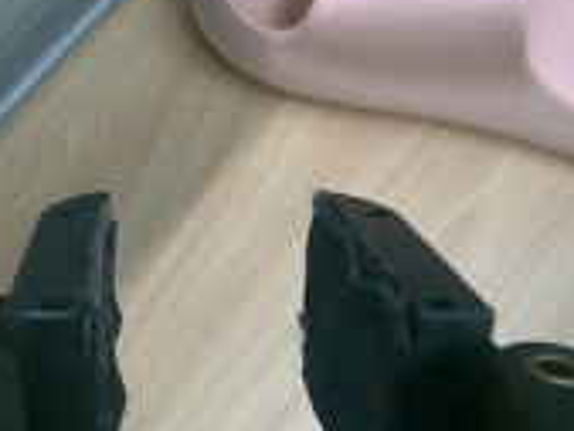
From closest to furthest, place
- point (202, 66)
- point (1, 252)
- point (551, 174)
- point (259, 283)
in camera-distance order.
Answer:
point (1, 252) < point (259, 283) < point (202, 66) < point (551, 174)

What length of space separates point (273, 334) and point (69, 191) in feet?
0.348

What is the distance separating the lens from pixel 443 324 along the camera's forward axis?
0.082 meters

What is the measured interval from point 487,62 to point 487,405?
258 millimetres

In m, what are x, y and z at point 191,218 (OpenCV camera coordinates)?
(-0.042, 0.002, 0.318)

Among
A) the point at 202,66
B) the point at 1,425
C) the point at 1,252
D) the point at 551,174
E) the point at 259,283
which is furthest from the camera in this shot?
the point at 551,174

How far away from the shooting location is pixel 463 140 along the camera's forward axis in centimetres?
36.2

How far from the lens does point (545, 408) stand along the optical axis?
72 millimetres

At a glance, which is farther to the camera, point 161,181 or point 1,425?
point 161,181

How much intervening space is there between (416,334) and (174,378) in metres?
0.229

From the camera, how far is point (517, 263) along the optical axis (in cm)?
35.0

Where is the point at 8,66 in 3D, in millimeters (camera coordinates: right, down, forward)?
(-123, -66, 315)

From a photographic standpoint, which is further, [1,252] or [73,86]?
[73,86]

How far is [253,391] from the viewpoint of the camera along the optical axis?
303 mm

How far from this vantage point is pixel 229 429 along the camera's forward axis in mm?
296

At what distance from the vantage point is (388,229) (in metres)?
0.106

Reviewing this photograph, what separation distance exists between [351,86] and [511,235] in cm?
10.0

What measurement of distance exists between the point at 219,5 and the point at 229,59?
0.080 feet

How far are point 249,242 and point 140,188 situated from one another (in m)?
0.053

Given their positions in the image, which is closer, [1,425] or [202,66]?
[1,425]

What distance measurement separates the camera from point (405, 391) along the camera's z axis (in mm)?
83

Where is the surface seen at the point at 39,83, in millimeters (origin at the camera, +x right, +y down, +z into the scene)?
(-110, -59, 317)

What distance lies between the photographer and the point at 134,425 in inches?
11.27
